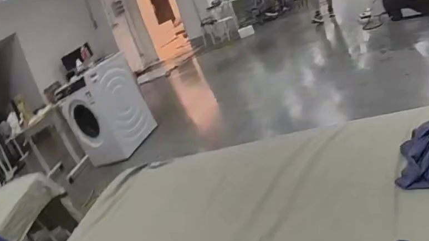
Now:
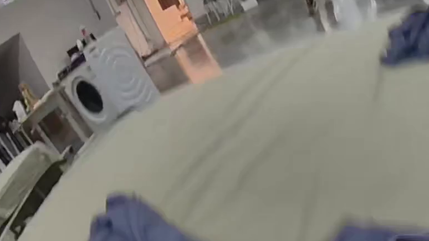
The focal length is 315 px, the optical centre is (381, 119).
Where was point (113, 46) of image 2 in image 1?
[113, 72]
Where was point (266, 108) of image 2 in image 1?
[299, 215]
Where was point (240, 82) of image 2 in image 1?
[263, 170]
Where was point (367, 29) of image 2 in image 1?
[380, 132]
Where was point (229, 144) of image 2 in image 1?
out of view
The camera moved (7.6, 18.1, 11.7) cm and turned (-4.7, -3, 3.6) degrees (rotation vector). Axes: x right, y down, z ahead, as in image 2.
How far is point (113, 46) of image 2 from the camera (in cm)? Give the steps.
In image 1: (113, 72)
Lens distortion: too large to triangulate
Estimated depth ≈ 205.5 cm
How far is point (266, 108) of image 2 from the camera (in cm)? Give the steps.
In image 1: (299, 215)
Lens distortion: too large to triangulate
Estimated depth ≈ 54.5 cm
